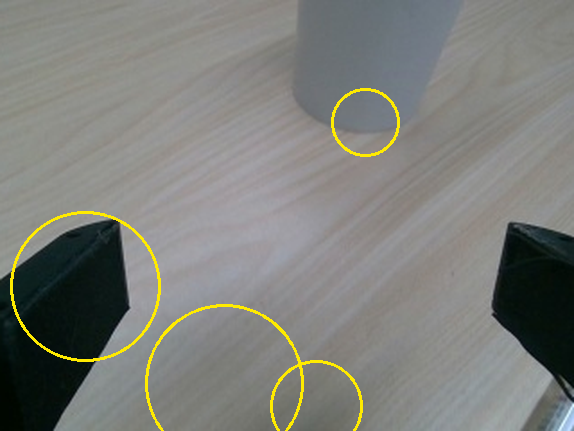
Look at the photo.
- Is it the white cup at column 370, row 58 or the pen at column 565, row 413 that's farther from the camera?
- The white cup.
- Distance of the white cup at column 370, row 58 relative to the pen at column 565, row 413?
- 17 centimetres.
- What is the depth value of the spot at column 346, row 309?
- 17 centimetres.
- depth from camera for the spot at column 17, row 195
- 19 centimetres.
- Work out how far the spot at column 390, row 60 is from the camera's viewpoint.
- 20 centimetres.
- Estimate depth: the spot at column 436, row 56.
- 21 centimetres.
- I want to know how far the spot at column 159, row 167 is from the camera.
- 21 centimetres.
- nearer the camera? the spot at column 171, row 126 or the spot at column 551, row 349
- The spot at column 551, row 349.
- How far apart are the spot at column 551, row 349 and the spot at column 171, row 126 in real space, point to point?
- 21 centimetres.
